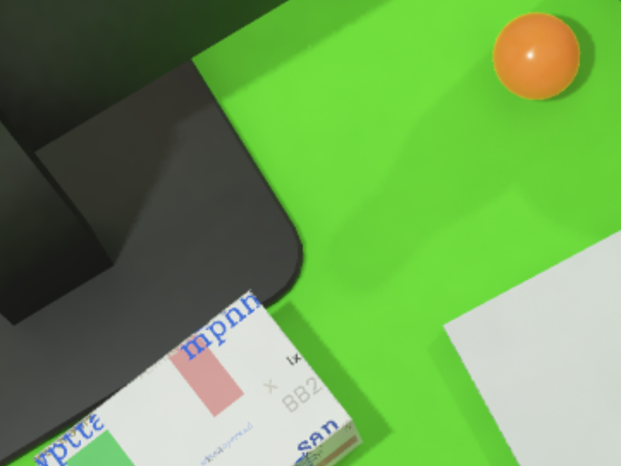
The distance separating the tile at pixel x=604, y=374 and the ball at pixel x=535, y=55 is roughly 15 cm.
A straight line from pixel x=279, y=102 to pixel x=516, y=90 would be 12 cm long.
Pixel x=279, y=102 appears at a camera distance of 116 cm.
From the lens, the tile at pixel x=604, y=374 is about 110 cm away.
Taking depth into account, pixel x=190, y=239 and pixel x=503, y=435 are 17 cm apart.
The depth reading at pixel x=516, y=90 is 112 cm.
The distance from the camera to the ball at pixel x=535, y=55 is 111 cm.
